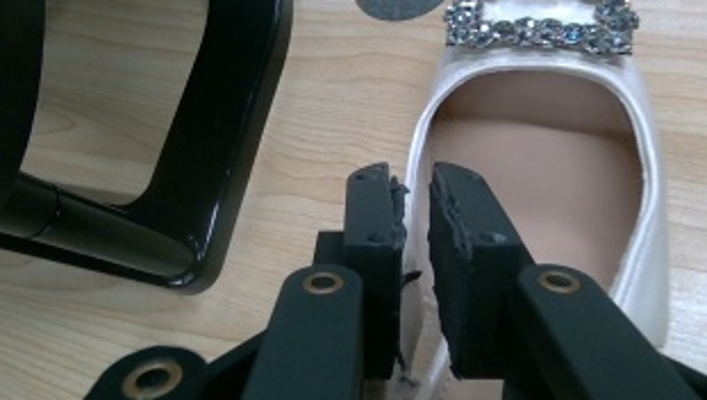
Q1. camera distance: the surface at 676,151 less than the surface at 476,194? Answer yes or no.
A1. No.

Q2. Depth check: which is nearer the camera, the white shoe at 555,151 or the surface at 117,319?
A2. white shoe at 555,151

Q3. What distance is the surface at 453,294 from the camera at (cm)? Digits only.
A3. 8.4

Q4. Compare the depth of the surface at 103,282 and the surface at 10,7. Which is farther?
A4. surface at 103,282

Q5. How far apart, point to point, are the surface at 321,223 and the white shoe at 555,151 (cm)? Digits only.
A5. 9.1

